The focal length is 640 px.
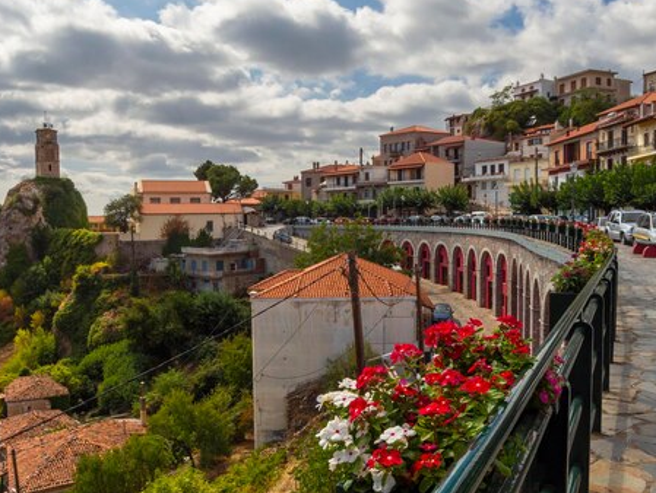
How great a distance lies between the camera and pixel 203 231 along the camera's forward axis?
69582mm

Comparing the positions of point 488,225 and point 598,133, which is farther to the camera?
point 598,133

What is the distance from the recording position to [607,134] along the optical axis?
2283 inches

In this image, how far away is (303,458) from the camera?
20.3m

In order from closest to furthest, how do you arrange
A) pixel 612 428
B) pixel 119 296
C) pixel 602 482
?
pixel 602 482 < pixel 612 428 < pixel 119 296

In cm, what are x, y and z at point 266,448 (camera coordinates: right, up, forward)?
(-256, -843, 2613)

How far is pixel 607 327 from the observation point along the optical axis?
21.5ft

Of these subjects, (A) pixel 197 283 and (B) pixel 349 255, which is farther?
(A) pixel 197 283

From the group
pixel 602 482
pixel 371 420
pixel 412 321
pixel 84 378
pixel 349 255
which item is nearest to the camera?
pixel 371 420

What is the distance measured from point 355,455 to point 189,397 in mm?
30899

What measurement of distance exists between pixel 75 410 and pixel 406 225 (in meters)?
29.5

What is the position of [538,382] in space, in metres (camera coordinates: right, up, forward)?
(0.74, -0.48, 2.25)

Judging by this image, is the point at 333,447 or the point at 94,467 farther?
the point at 94,467

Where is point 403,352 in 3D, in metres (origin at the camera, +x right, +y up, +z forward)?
(0.39, -0.54, 3.24)

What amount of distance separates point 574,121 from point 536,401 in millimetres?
81283

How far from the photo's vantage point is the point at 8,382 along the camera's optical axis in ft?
170

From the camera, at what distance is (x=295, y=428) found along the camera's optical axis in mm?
25921

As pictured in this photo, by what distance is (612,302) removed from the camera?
775cm

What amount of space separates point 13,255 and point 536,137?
199 feet

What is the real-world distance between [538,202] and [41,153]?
60059mm

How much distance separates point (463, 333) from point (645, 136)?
55.2m

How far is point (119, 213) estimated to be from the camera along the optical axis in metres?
69.4

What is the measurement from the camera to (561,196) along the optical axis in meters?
44.1
